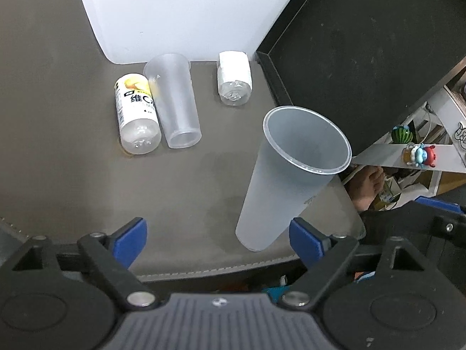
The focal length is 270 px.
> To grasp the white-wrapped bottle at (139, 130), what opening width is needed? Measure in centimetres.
About 5.8 centimetres.
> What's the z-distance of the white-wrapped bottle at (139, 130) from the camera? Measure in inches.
About 14.4 inches.
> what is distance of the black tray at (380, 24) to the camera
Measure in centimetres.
About 26.5 centimetres.
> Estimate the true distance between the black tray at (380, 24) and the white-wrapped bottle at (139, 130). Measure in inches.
About 14.4 inches.
